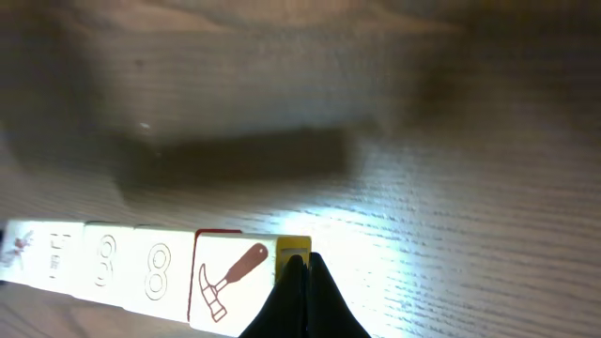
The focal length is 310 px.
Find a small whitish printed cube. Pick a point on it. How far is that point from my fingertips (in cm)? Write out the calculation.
Where the fingertips would meet: at (297, 279), depth: about 9.5 cm
Small whitish printed cube: at (105, 249), depth: about 12.2 cm
Ahead = object depth - fingertip depth = 12.2 - 9.5 = 2.7 cm
Right of the fingertips: about -7.7 cm
Down from the fingertips: about -0.2 cm
Distance = sqrt(ahead^2 + right^2 + down^2) = sqrt(2.7^2 + (-7.7)^2 + (-0.2)^2) = 8.2 cm
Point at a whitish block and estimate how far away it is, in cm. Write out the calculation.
Pixel: (161, 249)
Edges: (154, 316), (162, 228)
Apparent size = sqrt((162 - 154)^2 + (316 - 228)^2) = 88 px
Actual size: about 3.1 cm
Distance = focal length * actual size / apparent size = 310 * 3.1 / 88 = 10.9 cm
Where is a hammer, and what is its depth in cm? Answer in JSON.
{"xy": [255, 254], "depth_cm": 9.6}
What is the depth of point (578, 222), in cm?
11.8
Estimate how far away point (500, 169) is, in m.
0.12
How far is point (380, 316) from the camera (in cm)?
15.6
